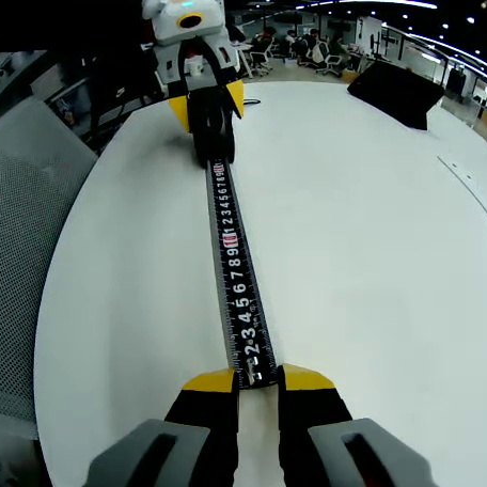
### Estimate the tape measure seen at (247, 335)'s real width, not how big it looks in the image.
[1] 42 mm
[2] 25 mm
2

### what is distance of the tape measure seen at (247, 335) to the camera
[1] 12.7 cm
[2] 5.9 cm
1

